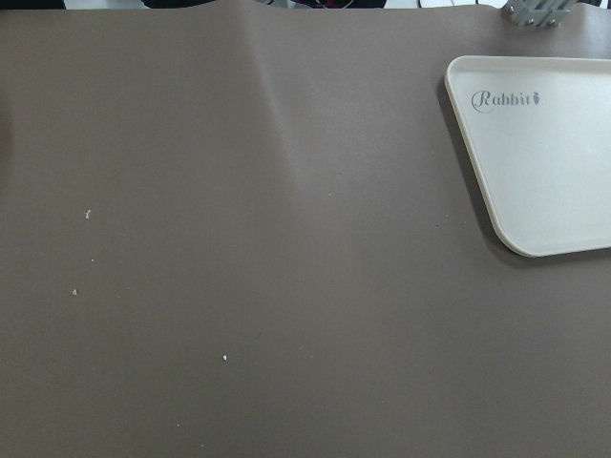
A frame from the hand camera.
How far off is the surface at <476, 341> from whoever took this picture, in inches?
14.2 inches
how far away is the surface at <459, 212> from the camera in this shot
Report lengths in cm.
40.3 centimeters
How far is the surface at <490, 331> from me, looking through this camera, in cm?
36.6 centimeters
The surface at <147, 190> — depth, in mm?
348 millimeters
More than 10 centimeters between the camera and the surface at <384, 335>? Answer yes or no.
Yes
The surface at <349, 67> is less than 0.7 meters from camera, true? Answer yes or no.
Yes
